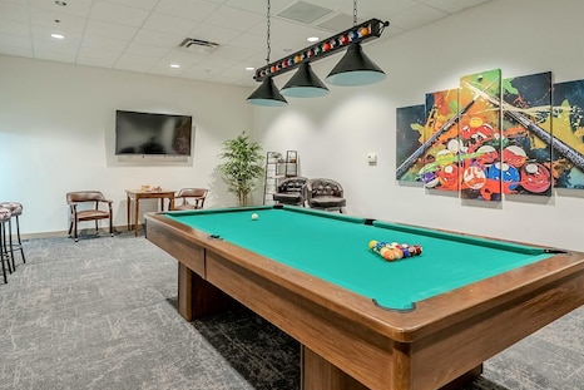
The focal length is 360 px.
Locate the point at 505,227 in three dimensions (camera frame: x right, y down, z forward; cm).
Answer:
(214, 32, 378)

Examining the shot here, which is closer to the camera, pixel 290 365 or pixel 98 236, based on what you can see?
pixel 290 365

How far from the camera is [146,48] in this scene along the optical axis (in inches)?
202

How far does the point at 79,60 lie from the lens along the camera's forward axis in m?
5.71

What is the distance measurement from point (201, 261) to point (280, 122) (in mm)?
5247

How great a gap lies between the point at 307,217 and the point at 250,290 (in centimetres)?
165

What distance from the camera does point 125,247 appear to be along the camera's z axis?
5.24 metres

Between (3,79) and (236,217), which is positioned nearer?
(236,217)

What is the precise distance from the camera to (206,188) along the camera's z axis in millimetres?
7439

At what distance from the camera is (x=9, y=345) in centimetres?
242

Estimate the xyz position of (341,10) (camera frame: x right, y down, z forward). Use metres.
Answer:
(0.55, -2.08, 3.99)

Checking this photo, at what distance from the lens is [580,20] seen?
126 inches

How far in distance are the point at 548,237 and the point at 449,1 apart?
2.52 metres

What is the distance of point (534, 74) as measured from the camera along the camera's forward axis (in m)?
3.47

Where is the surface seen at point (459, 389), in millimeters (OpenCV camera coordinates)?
(913, 1063, 2108)

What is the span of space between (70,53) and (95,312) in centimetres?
434

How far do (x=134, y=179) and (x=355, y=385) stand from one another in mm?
6069

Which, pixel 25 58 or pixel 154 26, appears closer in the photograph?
pixel 154 26

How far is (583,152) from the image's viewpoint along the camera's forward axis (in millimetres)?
3223

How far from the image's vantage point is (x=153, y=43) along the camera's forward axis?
4.91 meters

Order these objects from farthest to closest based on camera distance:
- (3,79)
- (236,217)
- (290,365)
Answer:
(3,79), (236,217), (290,365)

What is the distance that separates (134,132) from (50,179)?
1586mm

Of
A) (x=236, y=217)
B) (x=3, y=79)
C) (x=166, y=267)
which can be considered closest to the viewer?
(x=236, y=217)
